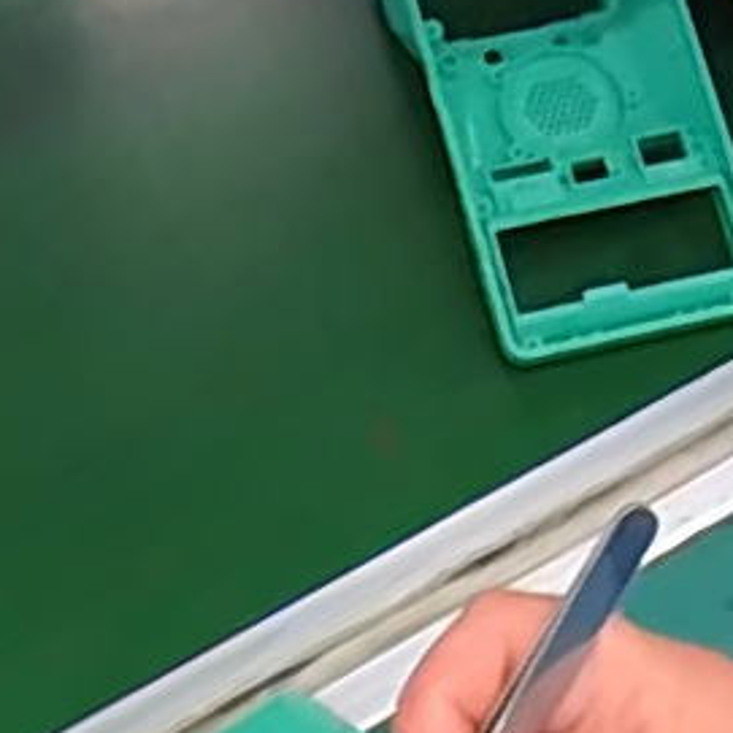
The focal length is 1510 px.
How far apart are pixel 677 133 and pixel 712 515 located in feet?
0.392

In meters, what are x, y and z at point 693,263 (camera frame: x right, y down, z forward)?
(0.094, -0.030, 0.431)

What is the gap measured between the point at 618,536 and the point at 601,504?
12.3 cm

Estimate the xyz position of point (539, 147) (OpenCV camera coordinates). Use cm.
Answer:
(5.1, -6.4, 44.1)

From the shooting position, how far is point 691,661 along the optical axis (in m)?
0.268

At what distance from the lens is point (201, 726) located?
1.162 ft

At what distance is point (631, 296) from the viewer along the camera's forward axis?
41.5cm

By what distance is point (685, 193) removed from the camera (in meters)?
0.430

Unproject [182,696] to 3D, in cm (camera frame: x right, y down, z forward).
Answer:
(-4.4, 8.0, 37.0)

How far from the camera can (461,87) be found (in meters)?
0.446

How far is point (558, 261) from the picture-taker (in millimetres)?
423

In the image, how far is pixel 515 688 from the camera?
0.265 m

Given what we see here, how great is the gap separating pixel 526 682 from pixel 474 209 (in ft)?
0.611

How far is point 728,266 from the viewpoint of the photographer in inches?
16.87

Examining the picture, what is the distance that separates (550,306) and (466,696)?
0.555ft

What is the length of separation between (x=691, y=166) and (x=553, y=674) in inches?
8.17

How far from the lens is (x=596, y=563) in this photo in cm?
26.3
